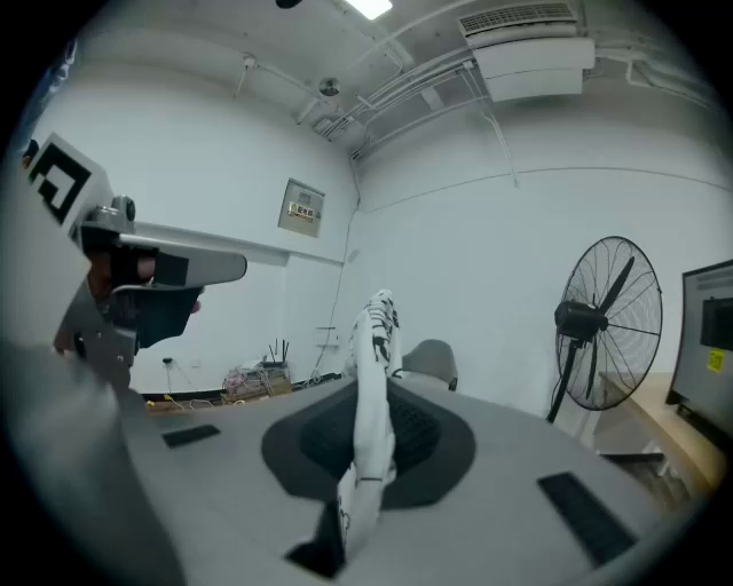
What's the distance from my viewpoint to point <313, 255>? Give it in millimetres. 1837
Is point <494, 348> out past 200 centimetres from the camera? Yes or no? No
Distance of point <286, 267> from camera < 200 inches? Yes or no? Yes
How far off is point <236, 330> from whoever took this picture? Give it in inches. 53.8
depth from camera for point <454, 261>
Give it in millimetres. 1337
